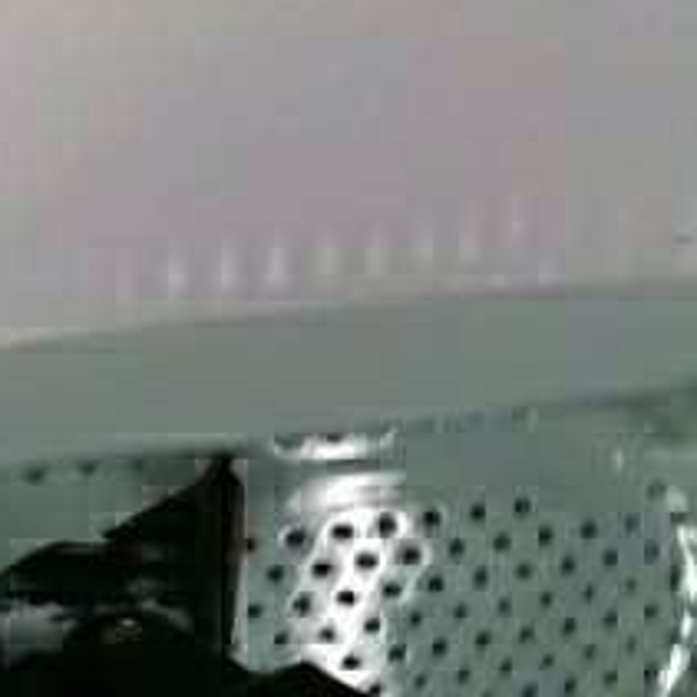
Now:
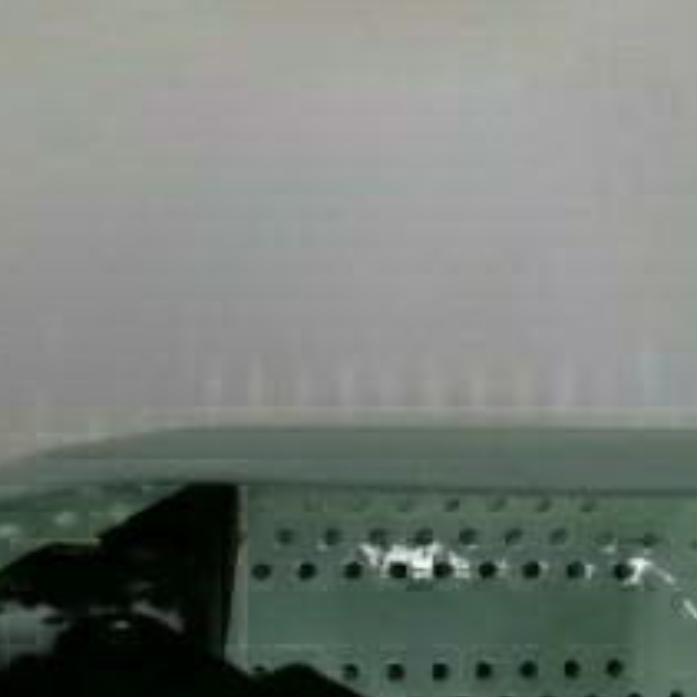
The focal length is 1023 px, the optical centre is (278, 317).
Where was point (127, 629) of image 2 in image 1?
on the gripper
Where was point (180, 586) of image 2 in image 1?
on the gripper
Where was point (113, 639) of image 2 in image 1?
on the gripper
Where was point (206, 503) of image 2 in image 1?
on the gripper
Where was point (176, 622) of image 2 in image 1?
on the gripper
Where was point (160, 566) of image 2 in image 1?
on the gripper
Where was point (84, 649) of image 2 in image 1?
on the gripper
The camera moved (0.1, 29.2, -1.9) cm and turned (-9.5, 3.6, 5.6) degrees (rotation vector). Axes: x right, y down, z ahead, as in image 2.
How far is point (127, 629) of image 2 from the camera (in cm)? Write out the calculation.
Same point in image 1: it moves with the camera, so can't triangulate
Depth by eye ≈ 10.1 cm
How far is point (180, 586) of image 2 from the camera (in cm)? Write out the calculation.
Same point in image 1: it moves with the camera, so can't triangulate
Depth by eye ≈ 11.5 cm
